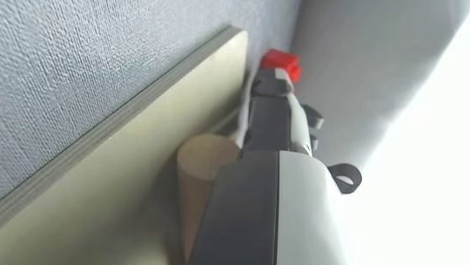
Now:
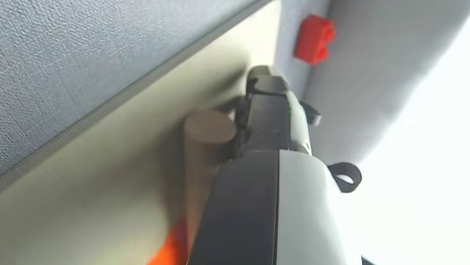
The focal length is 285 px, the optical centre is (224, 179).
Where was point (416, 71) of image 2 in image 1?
[393, 103]
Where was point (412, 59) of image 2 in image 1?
[389, 90]
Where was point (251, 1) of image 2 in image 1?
[211, 36]
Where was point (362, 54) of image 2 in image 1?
[333, 86]
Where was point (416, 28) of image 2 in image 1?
[392, 57]
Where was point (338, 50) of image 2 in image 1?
[305, 83]
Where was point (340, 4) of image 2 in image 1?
[305, 33]
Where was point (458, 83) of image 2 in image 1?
[434, 112]
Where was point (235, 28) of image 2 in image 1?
[193, 76]
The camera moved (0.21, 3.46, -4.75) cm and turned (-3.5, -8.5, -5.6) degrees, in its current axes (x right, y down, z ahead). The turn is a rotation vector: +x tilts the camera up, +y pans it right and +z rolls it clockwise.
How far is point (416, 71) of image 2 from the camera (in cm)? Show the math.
Same point in image 1: (393, 103)
Lens distortion: small
Without the rotation = (393, 103) rotated by (3.5, 8.5, 5.6) degrees = (469, 96)
Parallax in x = 469 - 416 = 53 px
Pixels from centre = 469 - 224 = 245 px
Depth = (focal length * move right - pixels from centre * move ahead) / parallax = (285 * 0.21 - 245 * (-4.75)) / 53 = (59.85 - (-1163.75)) / 53 = 1223.6 / 53 = 23.1 cm
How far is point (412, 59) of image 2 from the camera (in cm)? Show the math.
Same point in image 1: (389, 90)
Lens distortion: small
Without the rotation = (389, 90) rotated by (3.5, 8.5, 5.6) degrees = (466, 81)
Parallax in x = 466 - 412 = 54 px
Pixels from centre = 466 - 224 = 242 px
Depth = (focal length * move right - pixels from centre * move ahead) / parallax = (285 * 0.21 - 242 * (-4.75)) / 54 = (59.85 - (-1149.5)) / 54 = 1209.35 / 54 = 22.4 cm
